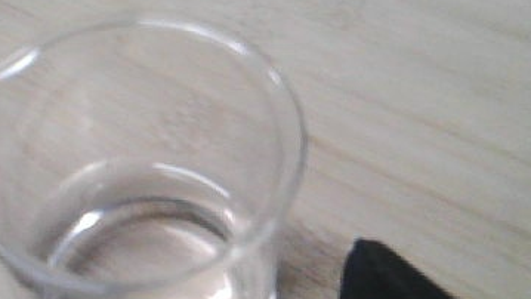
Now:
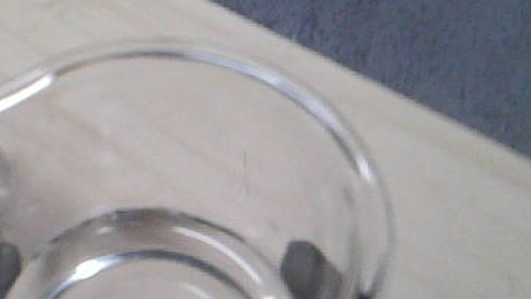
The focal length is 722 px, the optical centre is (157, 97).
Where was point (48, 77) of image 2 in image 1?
moved
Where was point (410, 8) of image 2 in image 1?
out of view
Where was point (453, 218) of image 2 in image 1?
out of view
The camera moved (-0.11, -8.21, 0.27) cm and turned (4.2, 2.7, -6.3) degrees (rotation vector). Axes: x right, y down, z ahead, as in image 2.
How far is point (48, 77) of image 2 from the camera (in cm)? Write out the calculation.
Match in image 1: it moved, so can't triangulate
Depth ≈ 10.5 cm
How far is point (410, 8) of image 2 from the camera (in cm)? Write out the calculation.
Match in image 1: out of view, so can't triangulate
Depth ≈ 37.1 cm
